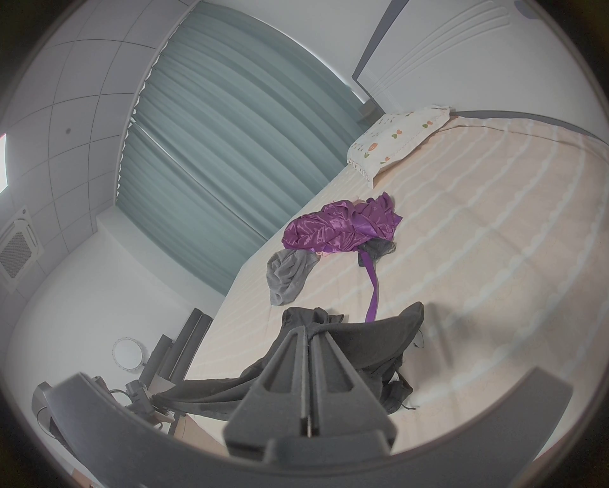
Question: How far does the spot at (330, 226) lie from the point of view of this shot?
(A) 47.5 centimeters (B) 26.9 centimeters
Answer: (A) 47.5 centimeters

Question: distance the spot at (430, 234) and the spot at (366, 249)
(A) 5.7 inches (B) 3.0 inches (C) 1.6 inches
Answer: (A) 5.7 inches

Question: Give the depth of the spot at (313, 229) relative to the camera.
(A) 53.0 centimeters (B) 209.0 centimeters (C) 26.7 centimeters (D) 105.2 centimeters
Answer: (A) 53.0 centimeters

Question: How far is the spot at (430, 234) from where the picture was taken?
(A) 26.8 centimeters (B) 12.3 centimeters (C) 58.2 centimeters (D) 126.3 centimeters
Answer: (A) 26.8 centimeters

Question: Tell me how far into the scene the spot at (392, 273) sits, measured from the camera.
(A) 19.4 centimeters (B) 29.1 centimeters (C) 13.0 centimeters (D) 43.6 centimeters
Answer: (B) 29.1 centimeters

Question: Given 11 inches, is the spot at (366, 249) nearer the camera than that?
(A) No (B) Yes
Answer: (A) No

